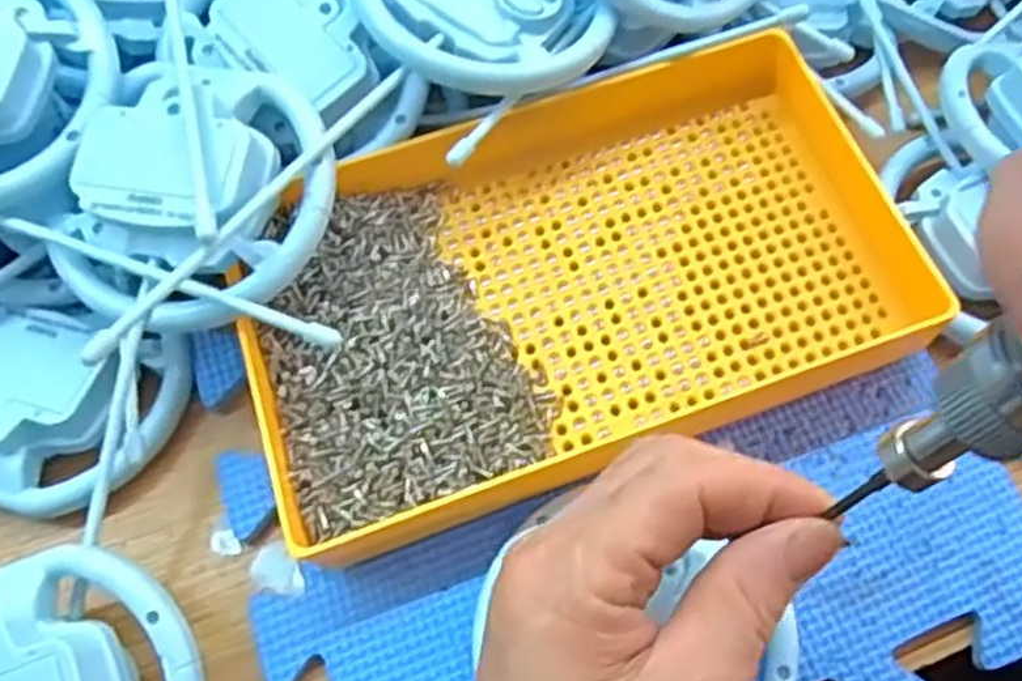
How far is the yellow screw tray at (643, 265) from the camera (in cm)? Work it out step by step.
Edge pixels: (253, 399), (872, 171)
True size ≈ 26.1 cm
Apparent size = sqrt((872 - 253)^2 + (399 - 171)^2) = 660 px
Focal length ≈ 900 px
Distance from the camera = focal length * true size / apparent size = 900 * 26.1 / 660 = 35.6 cm
